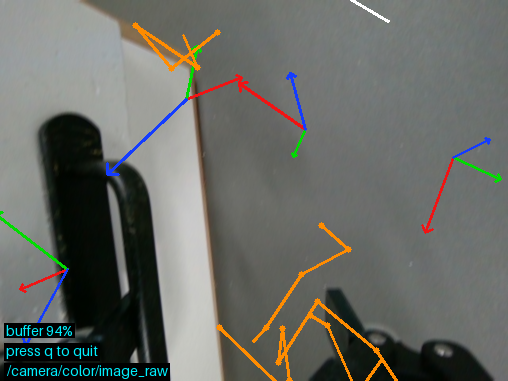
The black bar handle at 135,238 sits 7.4 cm from the gripper's fingertips.
